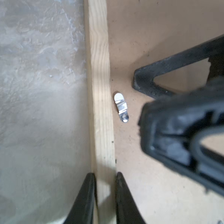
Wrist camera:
fingers -> the small metal clip near (x=121, y=107): lateral, vertical, depth, in cm? -> Right: 1.5 cm, then up: 4.0 cm, then forward: 3.6 cm.
